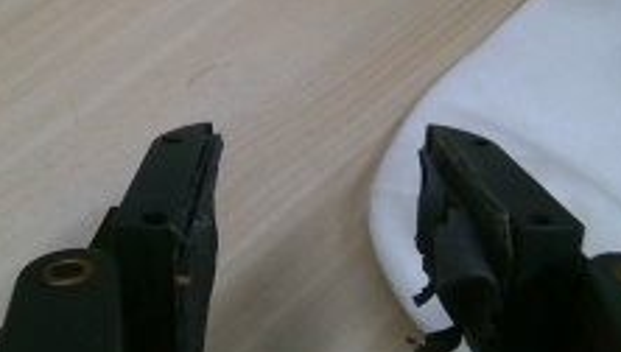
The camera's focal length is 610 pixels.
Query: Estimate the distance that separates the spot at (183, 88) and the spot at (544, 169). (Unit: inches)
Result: 3.6 inches
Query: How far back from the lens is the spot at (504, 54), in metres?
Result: 0.168 metres
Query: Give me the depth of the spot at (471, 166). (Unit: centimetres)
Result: 8.6 centimetres
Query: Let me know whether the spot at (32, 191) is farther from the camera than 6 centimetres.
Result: yes
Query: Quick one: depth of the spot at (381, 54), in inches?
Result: 6.4 inches
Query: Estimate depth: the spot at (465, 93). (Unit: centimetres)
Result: 15.8 centimetres
